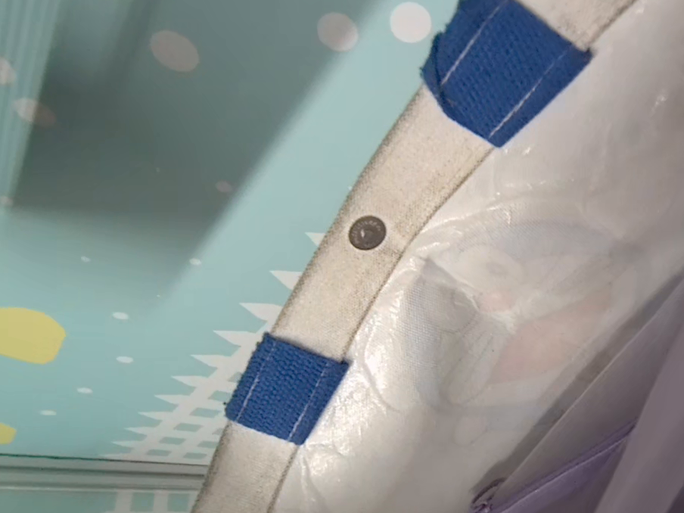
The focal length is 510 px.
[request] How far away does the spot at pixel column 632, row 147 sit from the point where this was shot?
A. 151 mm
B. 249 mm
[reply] A
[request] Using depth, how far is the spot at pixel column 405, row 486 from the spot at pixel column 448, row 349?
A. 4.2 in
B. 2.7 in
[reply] B
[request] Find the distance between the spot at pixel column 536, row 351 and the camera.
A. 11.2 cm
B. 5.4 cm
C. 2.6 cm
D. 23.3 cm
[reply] D
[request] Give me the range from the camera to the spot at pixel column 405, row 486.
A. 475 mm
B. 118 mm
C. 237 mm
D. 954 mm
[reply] C
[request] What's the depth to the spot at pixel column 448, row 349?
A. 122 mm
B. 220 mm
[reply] B
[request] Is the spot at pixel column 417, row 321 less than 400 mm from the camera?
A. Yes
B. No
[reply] A
